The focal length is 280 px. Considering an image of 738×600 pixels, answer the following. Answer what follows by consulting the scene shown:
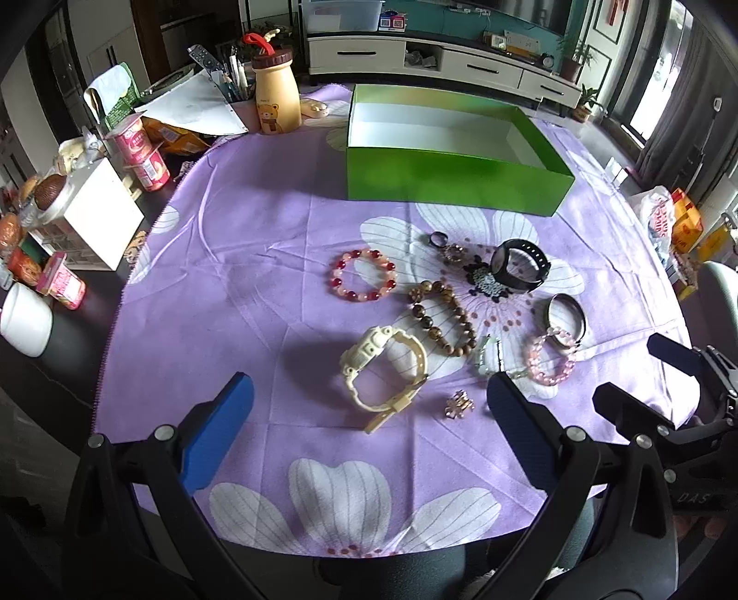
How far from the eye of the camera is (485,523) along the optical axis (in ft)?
0.503

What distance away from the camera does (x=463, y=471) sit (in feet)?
0.587

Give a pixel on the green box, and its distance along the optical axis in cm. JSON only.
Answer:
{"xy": [453, 178], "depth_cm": 28.0}

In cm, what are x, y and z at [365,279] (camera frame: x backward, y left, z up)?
(-26.2, 0.3, 1.2)

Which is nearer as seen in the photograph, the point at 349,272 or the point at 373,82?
the point at 349,272

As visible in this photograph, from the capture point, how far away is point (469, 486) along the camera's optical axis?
0.564ft

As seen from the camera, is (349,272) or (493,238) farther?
(493,238)

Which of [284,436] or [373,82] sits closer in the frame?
[284,436]

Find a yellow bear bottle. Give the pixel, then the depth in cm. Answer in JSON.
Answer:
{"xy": [277, 96], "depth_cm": 33.8}

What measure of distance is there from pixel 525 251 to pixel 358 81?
1.830 meters

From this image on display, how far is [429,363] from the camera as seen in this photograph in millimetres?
225

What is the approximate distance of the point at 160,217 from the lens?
300mm

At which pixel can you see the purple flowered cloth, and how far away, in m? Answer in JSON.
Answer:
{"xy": [258, 286], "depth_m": 0.253}

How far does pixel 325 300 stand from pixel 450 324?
113 millimetres

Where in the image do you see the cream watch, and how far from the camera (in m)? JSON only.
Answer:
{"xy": [385, 369], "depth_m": 0.222}

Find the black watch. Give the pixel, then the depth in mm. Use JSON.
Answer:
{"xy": [521, 267], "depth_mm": 277}

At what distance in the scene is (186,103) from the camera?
0.322 m

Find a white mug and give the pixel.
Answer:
(24, 319)

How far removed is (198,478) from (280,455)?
14.2 cm

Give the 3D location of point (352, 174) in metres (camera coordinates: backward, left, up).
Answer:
(-0.279, 0.018, 0.124)

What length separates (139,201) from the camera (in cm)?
32.7

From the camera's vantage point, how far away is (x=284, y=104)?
35.4 centimetres

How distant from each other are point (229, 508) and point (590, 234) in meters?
0.525
